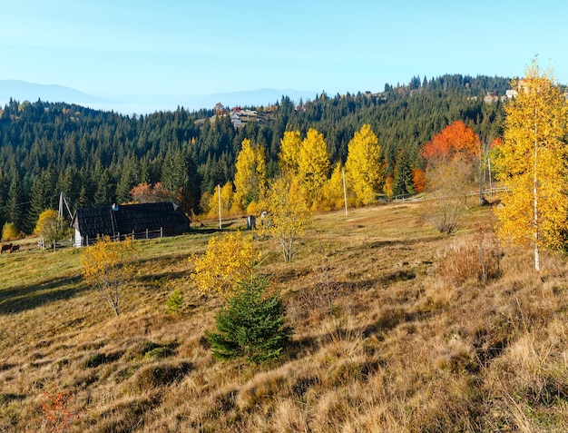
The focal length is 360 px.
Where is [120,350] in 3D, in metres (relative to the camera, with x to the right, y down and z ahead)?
(-5.63, 4.62, 12.45)

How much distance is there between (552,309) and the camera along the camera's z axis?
26.4 ft

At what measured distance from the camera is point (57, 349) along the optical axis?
50.1 ft

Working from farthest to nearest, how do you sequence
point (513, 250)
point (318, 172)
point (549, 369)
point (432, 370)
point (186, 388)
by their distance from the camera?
point (318, 172)
point (513, 250)
point (186, 388)
point (432, 370)
point (549, 369)

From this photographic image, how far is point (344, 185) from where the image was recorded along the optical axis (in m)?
52.7

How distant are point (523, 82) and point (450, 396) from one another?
1256 cm

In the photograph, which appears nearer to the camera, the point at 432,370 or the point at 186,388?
the point at 432,370

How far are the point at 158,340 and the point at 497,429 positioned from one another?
11524 millimetres

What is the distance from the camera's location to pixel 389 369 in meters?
6.41

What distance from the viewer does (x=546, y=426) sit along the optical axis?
3.72m

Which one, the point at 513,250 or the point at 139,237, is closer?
the point at 513,250

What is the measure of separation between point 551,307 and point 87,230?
160 ft

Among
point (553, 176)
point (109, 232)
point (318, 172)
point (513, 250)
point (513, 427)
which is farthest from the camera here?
point (318, 172)

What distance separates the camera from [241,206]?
71.6 m

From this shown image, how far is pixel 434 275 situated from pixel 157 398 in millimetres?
11178

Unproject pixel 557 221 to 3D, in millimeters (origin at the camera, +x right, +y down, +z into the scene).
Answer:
(9056, 180, 11992)

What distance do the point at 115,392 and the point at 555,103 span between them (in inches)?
630

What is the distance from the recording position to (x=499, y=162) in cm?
1358

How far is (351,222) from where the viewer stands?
4494cm

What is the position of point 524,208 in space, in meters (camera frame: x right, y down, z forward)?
(8.69, -0.29, 13.07)

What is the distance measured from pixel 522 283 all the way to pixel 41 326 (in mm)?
23200

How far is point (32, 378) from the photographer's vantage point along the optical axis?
11.2 metres

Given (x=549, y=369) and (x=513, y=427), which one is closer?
(x=513, y=427)
